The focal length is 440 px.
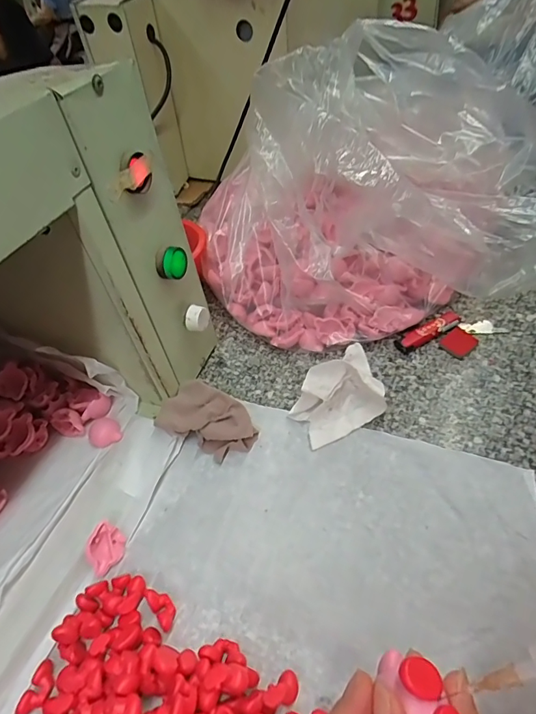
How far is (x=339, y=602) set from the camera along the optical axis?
11.95 inches

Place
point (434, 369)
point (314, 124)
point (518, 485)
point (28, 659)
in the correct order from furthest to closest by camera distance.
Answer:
point (434, 369) → point (314, 124) → point (518, 485) → point (28, 659)

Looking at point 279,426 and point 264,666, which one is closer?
point 264,666

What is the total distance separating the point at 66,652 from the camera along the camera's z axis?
296mm

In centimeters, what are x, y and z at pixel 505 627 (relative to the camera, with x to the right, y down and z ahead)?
(15.2, 17.3, 28.1)

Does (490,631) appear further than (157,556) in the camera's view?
No

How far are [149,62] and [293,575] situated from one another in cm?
70.8

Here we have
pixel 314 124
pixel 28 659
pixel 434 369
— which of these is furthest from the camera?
pixel 434 369

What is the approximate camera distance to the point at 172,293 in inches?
15.84

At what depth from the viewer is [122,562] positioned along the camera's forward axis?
34.5 cm

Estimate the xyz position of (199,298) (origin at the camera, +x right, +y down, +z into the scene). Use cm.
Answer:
(-7.0, -5.9, 44.4)

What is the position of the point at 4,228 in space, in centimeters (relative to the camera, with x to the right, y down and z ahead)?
(-14.5, -7.1, 24.1)

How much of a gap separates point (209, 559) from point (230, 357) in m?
0.223

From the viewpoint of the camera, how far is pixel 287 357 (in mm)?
483

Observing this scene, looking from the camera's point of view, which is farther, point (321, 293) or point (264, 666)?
point (321, 293)

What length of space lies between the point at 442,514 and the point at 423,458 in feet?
0.156

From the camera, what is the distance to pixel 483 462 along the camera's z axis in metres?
0.363

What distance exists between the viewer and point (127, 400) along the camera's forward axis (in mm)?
438

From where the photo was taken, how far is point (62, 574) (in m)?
0.332

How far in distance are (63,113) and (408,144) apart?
0.388 m

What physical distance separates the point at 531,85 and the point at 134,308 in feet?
1.993

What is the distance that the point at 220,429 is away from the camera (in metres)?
0.399

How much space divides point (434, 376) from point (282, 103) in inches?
12.01
